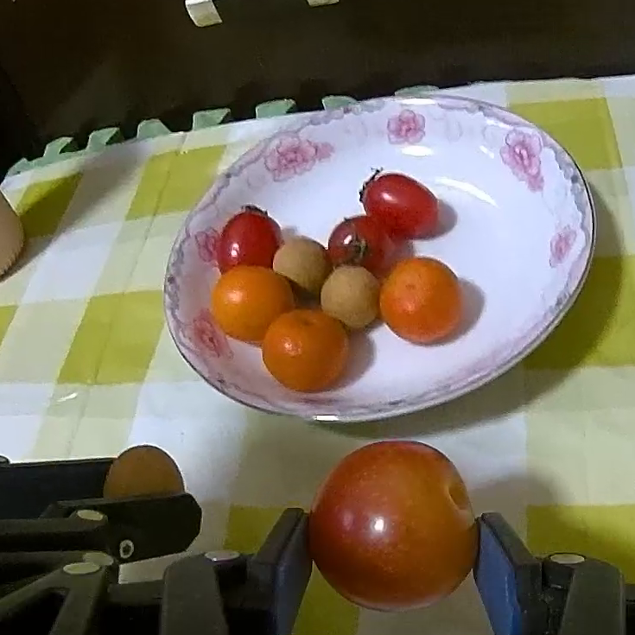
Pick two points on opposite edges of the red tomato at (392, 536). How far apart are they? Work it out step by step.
True span: about 3.7 cm
Edges: (366, 446), (413, 608)
Span in the image = sqrt((413 - 366)^2 + (608 - 446)^2) = 169 px
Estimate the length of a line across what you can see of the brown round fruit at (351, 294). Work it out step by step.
True span: about 2.4 cm
Edges: (327, 278), (378, 312)
Span in the image = sqrt((378 - 327)^2 + (312 - 278)^2) = 61 px
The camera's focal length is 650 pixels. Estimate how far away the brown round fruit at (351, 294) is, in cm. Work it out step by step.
Distance from the camera = focal length * true span / span in the image = 650 * 2.4 / 61 = 25.6 cm
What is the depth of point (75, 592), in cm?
8.0
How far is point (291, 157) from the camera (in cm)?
31.5
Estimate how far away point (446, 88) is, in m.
0.349
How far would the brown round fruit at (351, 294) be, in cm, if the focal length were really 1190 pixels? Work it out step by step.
Distance from the camera = focal length * true span / span in the image = 1190 * 2.4 / 61 = 46.8 cm
